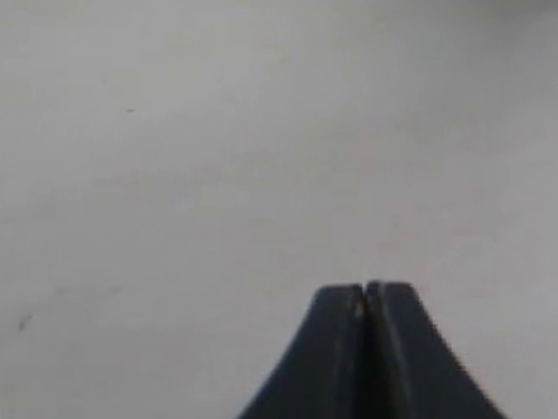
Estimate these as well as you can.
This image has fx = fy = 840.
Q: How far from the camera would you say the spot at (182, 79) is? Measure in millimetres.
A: 500 millimetres
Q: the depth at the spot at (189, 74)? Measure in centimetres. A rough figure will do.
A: 50 centimetres
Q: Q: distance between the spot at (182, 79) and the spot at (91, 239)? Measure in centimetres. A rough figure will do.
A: 11 centimetres
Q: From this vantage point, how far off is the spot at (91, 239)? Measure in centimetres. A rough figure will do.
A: 45 centimetres
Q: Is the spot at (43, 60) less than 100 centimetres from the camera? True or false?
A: true
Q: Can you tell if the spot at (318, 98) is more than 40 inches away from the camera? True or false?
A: false
